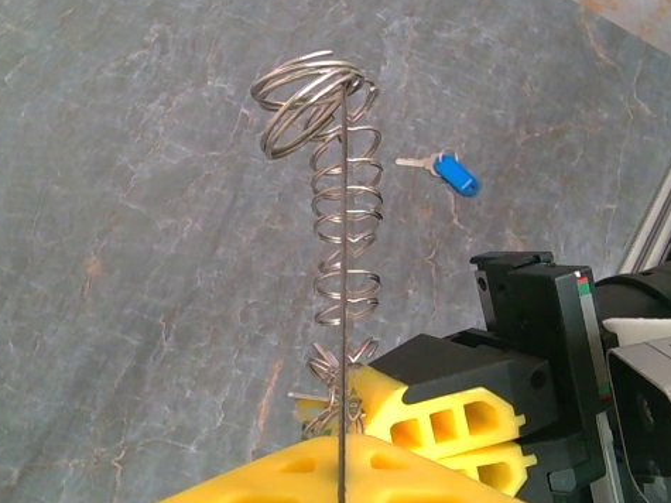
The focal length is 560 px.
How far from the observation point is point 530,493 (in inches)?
6.90

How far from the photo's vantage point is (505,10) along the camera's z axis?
0.617 m

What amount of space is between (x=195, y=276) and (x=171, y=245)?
35 mm

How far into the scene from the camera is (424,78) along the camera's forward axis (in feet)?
1.849

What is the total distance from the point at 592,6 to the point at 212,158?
0.522 meters

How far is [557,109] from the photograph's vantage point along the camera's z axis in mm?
568

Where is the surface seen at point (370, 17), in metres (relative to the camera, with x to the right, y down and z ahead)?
(0.037, -0.247, 0.588)

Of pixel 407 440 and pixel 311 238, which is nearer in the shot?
pixel 407 440

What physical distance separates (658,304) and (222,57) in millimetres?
459

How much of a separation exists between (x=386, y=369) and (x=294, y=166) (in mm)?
336

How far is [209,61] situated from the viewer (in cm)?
53.9

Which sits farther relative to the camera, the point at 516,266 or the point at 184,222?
the point at 184,222

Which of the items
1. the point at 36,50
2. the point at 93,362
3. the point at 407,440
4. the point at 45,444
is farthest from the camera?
the point at 36,50

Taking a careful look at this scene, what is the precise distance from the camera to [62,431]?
393mm

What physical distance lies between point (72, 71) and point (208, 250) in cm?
22.6

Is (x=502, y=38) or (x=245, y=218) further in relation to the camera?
(x=502, y=38)

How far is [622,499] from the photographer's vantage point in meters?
0.185

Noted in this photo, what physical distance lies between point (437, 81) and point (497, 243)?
0.601 feet

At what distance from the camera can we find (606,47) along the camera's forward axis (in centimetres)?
61.2

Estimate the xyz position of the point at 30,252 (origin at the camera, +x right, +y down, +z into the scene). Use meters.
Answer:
(-0.245, 0.001, 0.443)

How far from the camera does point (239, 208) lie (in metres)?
0.480

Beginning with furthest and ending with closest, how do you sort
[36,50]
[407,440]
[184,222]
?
[36,50] > [184,222] > [407,440]

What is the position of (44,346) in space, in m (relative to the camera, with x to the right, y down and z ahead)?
(-0.219, 0.072, 0.415)
